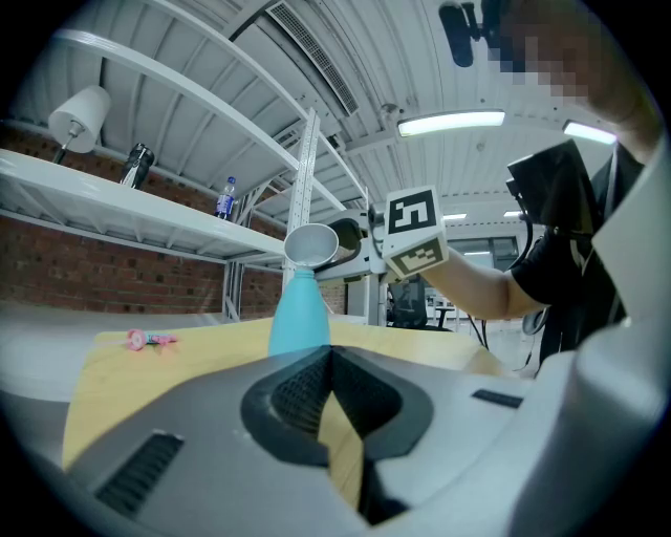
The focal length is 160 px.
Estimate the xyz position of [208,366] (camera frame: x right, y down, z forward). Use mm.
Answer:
(-175, 137, 162)

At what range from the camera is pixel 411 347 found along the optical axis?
0.979ft

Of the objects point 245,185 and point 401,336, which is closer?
point 401,336

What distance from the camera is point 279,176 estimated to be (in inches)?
51.07

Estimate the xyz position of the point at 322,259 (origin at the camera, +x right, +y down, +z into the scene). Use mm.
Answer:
(-19, -13, 240)

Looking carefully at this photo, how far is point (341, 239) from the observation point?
27.1 centimetres

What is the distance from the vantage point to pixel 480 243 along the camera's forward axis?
3964mm

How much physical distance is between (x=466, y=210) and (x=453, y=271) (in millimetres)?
4666

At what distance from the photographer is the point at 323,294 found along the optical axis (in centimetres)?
201.9

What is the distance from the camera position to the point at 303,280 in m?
0.18

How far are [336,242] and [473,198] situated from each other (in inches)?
159.08

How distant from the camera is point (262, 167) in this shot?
68.4cm

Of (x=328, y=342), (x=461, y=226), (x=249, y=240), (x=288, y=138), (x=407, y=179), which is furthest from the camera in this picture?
(x=461, y=226)

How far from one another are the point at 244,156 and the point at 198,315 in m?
0.86

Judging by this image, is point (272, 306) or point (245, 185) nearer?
point (245, 185)

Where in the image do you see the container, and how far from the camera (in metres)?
(298, 309), 0.168 metres

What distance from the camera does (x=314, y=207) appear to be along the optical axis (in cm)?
108.6

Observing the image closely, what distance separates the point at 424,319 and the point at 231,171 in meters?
2.25
